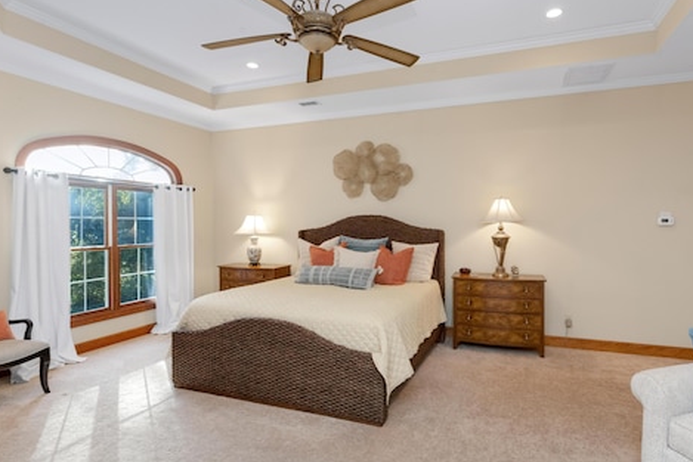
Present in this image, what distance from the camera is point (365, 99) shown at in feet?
14.9

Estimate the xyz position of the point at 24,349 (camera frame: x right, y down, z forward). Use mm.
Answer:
(-2356, 877, 3191)

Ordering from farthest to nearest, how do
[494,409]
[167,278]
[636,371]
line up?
[167,278], [636,371], [494,409]

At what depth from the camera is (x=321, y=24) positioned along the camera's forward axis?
7.34 feet

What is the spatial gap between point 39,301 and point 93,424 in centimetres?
175

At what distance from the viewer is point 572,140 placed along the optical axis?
13.1 feet

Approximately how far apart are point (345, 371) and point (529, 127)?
126 inches

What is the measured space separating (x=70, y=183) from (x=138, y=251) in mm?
1104

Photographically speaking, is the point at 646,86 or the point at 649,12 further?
the point at 646,86

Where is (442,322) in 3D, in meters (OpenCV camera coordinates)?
(1.06, 1.00, 4.29)

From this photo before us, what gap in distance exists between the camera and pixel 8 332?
340cm

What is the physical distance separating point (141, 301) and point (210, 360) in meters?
2.42

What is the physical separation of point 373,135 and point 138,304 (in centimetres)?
348

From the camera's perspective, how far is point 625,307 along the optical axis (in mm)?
3817

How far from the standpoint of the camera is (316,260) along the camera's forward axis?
4476 millimetres

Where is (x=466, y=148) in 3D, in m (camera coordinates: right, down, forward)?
(1.37, -0.94, 4.47)

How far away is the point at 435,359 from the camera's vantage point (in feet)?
12.6

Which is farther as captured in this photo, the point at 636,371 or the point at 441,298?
the point at 441,298

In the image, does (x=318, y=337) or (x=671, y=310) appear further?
(x=671, y=310)

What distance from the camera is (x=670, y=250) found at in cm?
365

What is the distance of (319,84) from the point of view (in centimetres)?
443

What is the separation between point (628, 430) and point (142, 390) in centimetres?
350

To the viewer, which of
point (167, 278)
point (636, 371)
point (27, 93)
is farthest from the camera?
point (167, 278)
